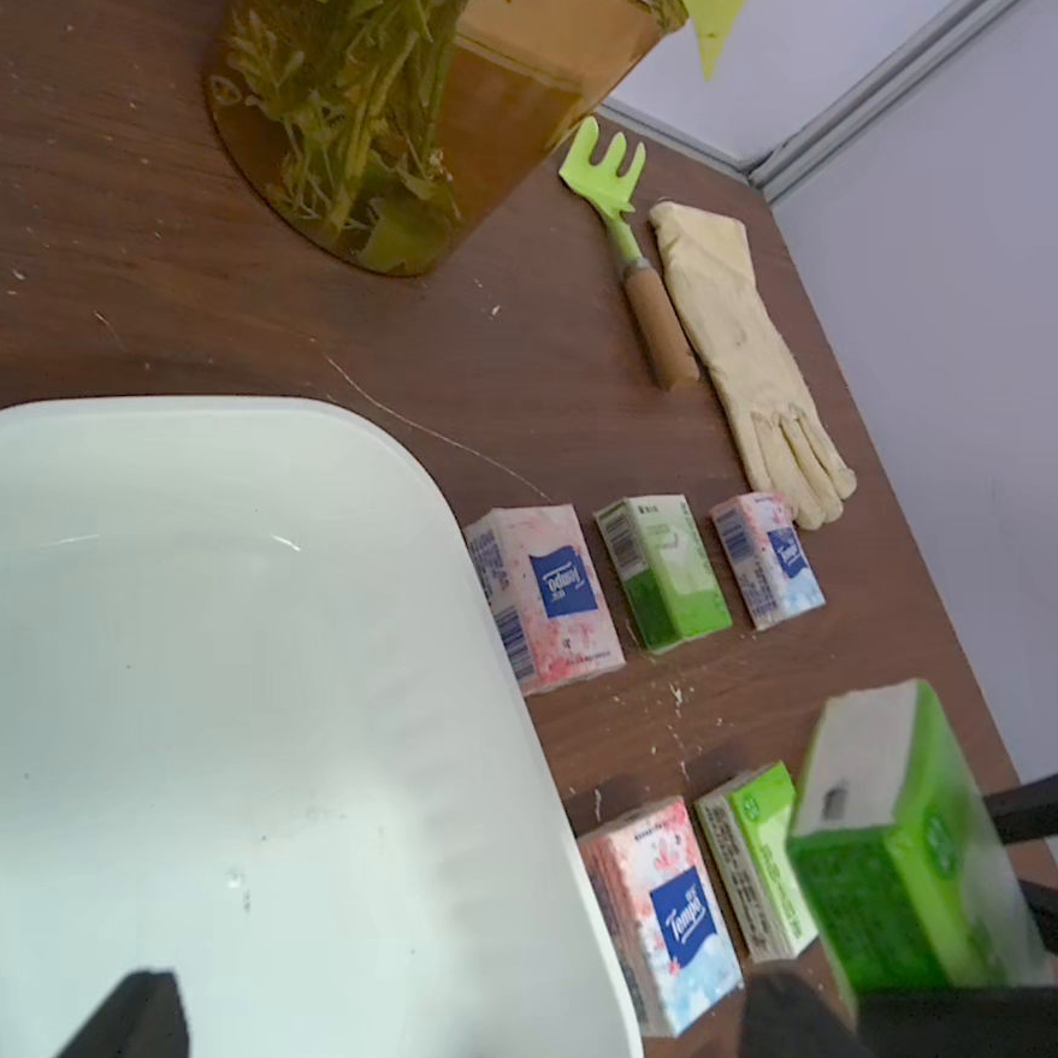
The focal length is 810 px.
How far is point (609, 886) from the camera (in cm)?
33.3
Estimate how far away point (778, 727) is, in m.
0.475
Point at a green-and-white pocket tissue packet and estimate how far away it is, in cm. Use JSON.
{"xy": [896, 855], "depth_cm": 15.0}
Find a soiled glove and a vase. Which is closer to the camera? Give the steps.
Soiled glove: at (791, 459), depth ~ 59.6 cm
Vase: at (438, 7), depth ~ 30.3 cm
Comparison: 30.3 < 59.6
Closer to the camera: vase
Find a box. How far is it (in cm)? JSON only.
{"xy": [743, 815], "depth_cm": 38.2}
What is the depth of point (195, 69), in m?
0.379
